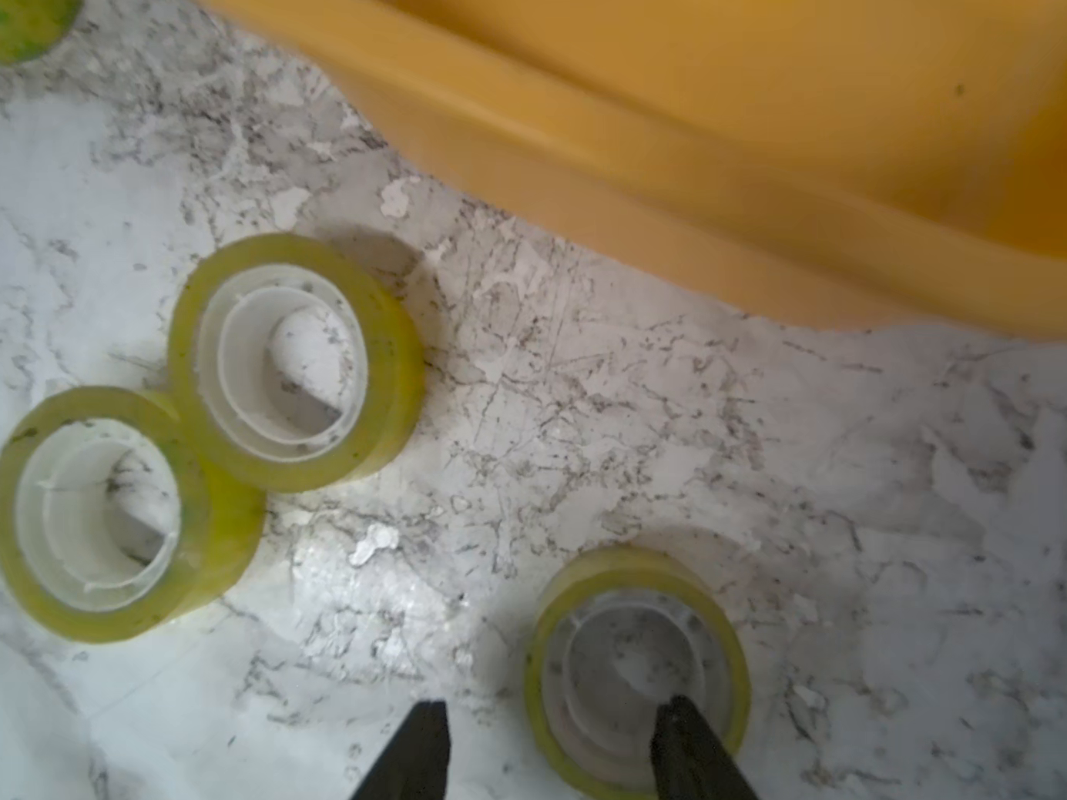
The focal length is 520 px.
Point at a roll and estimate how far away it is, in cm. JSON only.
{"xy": [105, 571], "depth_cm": 11.1}
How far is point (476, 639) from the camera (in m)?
0.116
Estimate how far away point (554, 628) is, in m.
0.104
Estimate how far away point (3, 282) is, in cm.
12.4
